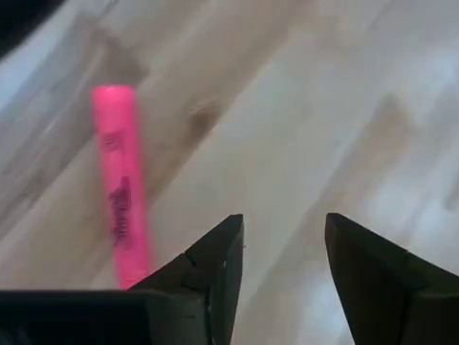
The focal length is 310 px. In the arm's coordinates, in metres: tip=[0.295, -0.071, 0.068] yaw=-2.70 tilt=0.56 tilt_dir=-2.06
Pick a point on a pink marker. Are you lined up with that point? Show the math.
Pink marker: at (114, 97)
Going straight down, the gripper lands at: (215, 204)
Error right in the picture ≈ -0.054 m
Error up in the picture ≈ 0.053 m
Picture right, in the arm's axes = (cos(yaw), sin(yaw)) = (cos(-2.70), sin(-2.70)) = (-0.904, -0.427)
Picture up, in the arm's axes = (-sin(yaw), cos(yaw)) = (0.427, -0.904)
Move = error right × picture right + error up × picture up = -0.054 × (-0.904, -0.427) + 0.053 × (0.427, -0.904) = (0.071, -0.025) m
Goal = tip + move = (0.295, -0.071) + (0.071, -0.025) = (0.366, -0.096) m
Length of the move = √(0.071² + (-0.025)²) = 0.075 m
Lined up (within 0.02 m)? 0.075 ≥ 0.02, so no
